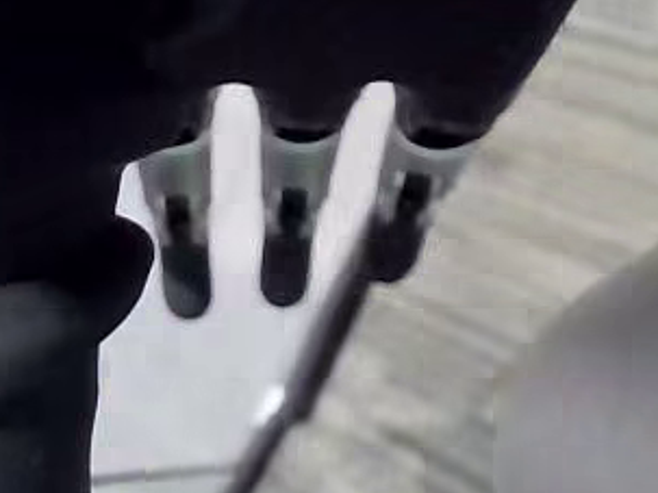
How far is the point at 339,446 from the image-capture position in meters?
0.689

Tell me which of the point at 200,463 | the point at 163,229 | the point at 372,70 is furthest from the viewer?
the point at 200,463

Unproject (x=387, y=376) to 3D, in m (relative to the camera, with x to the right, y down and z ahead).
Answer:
(0.060, 0.135, 0.682)

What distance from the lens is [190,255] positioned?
0.538 ft

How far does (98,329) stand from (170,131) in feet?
0.067

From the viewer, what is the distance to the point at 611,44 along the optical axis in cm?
65.2

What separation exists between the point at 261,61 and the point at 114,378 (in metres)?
0.432

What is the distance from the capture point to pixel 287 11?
66 millimetres

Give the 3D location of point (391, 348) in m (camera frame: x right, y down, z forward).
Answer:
(0.063, 0.105, 0.684)

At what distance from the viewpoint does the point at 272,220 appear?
16.1 centimetres

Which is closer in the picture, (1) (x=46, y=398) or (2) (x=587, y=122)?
(1) (x=46, y=398)

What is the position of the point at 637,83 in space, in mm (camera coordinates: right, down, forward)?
(264, -136, 636)

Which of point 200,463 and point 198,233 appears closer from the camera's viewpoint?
point 198,233

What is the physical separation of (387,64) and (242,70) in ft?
0.055

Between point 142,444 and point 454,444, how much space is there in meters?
0.311

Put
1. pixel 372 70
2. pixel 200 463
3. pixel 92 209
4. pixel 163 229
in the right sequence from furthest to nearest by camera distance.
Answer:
1. pixel 200 463
2. pixel 163 229
3. pixel 372 70
4. pixel 92 209

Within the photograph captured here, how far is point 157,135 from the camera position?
0.207 ft

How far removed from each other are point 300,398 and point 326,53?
667 millimetres

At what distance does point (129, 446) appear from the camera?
1.651 feet

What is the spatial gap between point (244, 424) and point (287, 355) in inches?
3.34

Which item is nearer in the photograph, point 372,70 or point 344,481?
point 372,70

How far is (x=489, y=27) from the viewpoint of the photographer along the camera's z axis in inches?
2.99

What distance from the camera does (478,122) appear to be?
103 millimetres
